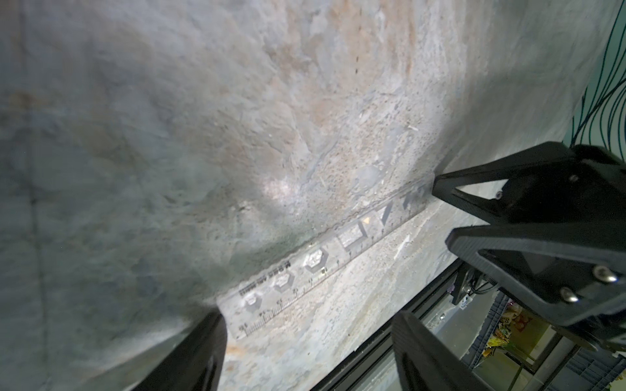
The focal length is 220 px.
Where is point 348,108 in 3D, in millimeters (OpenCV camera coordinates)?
(18, -38, 99)

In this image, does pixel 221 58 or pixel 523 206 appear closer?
pixel 221 58

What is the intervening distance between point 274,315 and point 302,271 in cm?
2.7

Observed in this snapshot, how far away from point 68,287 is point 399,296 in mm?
227

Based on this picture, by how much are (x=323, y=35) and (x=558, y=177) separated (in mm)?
178

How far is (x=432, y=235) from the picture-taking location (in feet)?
0.68

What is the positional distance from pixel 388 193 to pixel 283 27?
0.340 feet

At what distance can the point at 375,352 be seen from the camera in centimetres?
22.2

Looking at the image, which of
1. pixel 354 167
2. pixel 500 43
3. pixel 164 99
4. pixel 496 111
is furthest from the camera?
pixel 496 111

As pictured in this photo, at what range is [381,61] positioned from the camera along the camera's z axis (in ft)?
0.33

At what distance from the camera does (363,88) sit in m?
0.10

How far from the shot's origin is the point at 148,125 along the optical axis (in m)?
0.06

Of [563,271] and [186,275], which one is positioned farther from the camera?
[563,271]

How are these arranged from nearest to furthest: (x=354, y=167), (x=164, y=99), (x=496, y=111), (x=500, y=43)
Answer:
(x=164, y=99) < (x=354, y=167) < (x=500, y=43) < (x=496, y=111)

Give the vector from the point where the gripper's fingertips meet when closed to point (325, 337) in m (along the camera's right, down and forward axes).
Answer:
(0.012, 0.043, 0.063)

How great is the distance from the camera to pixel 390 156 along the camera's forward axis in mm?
129

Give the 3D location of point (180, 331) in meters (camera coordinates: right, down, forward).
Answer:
(-0.052, 0.050, 0.089)

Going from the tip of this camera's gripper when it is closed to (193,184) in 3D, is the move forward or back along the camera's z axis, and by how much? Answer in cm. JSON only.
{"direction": "back", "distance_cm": 2.2}

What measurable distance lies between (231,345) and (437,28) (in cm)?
18.4

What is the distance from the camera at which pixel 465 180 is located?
6.33 inches

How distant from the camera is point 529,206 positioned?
16.1 cm

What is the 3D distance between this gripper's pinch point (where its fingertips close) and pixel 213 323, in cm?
3.9

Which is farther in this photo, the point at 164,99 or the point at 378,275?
the point at 378,275

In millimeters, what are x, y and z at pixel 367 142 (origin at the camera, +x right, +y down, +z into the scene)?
(31, -27, 114)

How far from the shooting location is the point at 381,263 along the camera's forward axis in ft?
0.55

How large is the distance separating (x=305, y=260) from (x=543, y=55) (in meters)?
0.29

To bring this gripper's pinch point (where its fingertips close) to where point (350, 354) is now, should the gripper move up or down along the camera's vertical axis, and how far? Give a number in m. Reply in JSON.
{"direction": "down", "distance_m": 0.082}
